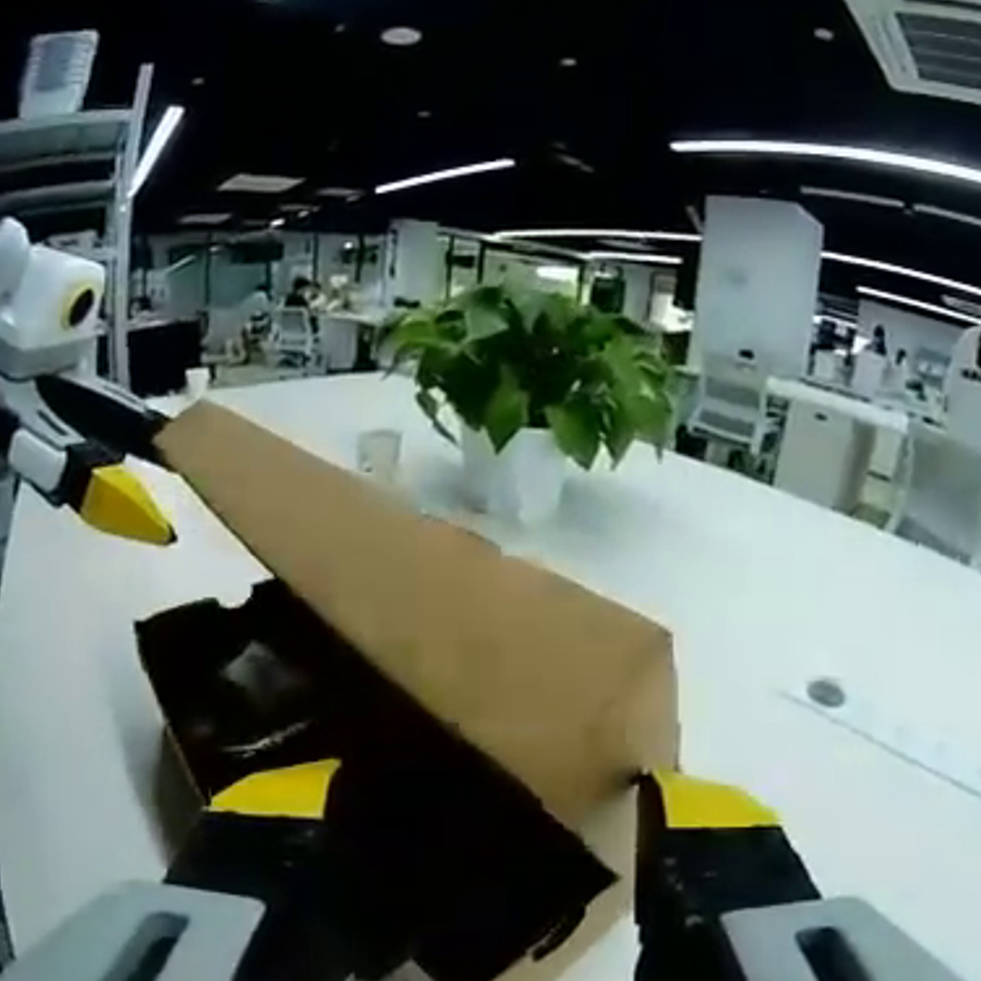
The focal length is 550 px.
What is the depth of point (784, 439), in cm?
278.7
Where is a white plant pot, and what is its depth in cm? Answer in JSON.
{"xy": [515, 483], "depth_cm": 69.6}
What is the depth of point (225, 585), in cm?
50.7
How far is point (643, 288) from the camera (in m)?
5.508
